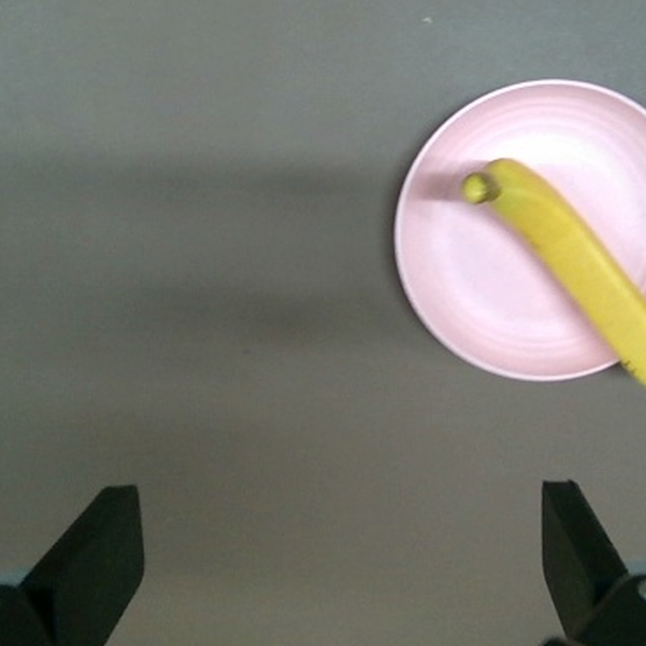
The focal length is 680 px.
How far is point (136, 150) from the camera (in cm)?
46.9
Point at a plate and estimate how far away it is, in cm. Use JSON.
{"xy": [481, 292], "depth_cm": 46.4}
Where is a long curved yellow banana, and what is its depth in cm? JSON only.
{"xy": [532, 208], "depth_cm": 41.3}
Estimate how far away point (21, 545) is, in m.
0.53
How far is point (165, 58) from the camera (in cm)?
45.7
